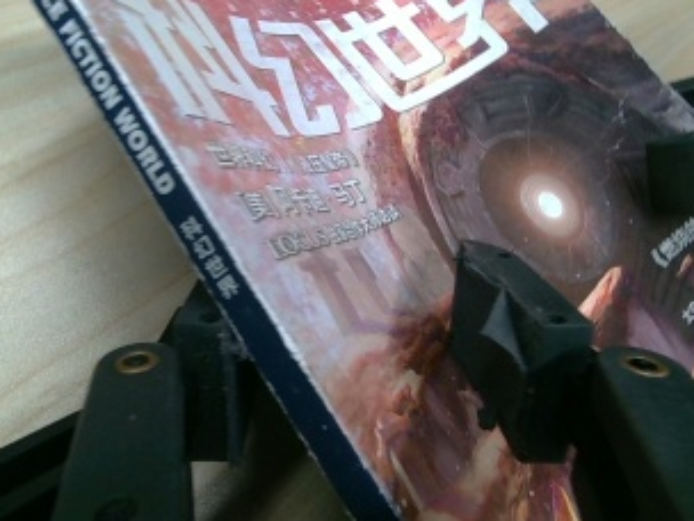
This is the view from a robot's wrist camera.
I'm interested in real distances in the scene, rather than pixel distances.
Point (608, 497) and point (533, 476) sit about 1.0 inches from each other.
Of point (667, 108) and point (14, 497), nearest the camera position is point (14, 497).
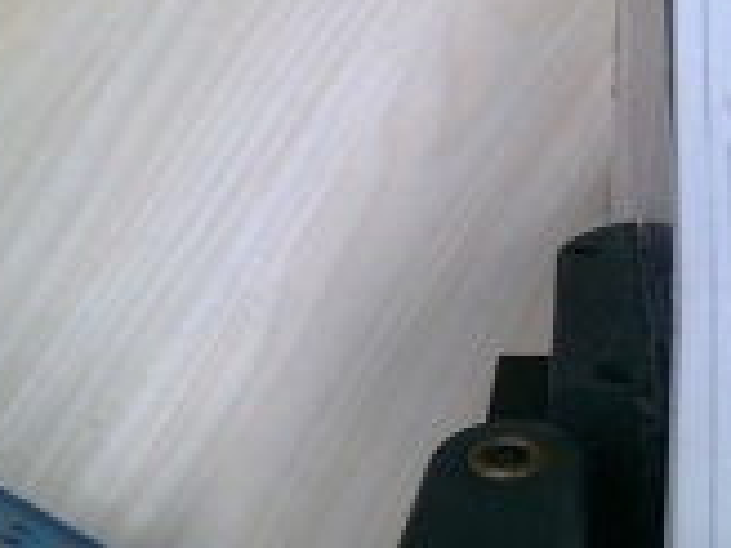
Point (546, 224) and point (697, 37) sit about 10.5 inches from each other.
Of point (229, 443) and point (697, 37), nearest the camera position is point (697, 37).
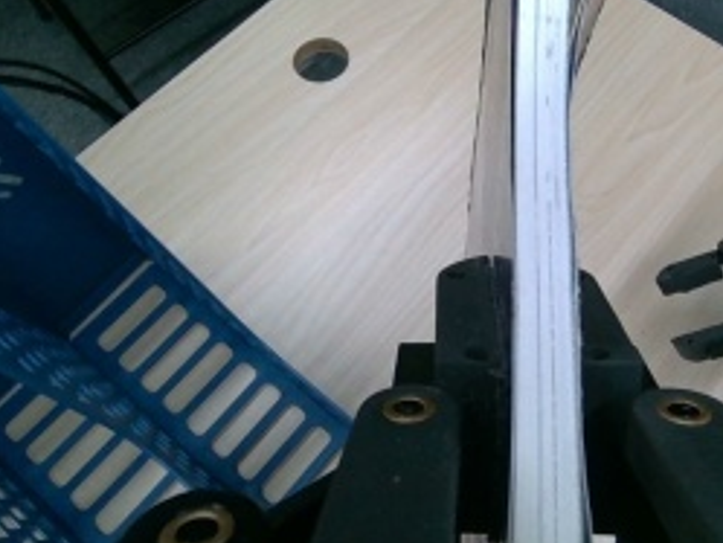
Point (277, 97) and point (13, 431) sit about 12.8 inches from each other.
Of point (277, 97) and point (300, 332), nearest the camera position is point (300, 332).
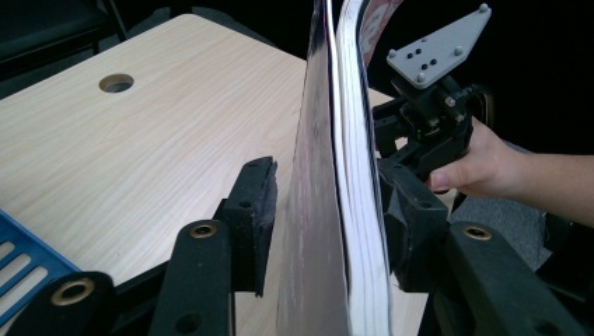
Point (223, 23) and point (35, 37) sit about 40.3 inches from each other.
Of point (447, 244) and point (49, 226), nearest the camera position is point (447, 244).
